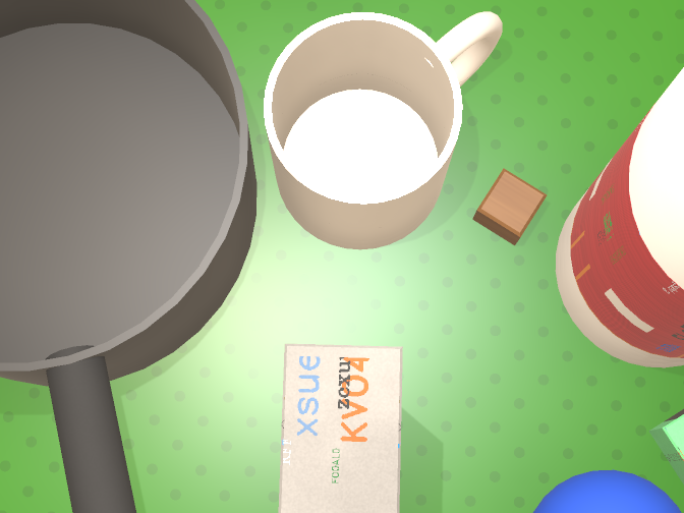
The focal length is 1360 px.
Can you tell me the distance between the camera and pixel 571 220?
567 millimetres

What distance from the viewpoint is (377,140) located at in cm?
60.0

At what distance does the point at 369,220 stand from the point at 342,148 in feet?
0.241

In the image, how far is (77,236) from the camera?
0.592 m

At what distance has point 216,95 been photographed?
23.75 inches

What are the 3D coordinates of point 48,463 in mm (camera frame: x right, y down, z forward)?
(-124, 88, 579)

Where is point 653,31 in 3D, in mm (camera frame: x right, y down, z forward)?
(140, -101, 613)

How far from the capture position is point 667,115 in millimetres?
393

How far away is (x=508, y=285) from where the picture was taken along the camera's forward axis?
0.592 m

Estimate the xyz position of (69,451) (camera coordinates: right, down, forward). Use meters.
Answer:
(-0.096, 0.069, 0.482)

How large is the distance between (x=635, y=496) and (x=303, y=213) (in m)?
0.173

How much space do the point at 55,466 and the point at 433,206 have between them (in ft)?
0.641

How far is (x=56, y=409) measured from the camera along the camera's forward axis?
0.490 meters

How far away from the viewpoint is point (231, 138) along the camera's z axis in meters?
0.600

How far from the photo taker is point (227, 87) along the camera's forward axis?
0.552 metres

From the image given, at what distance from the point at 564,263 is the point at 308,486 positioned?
0.207 meters
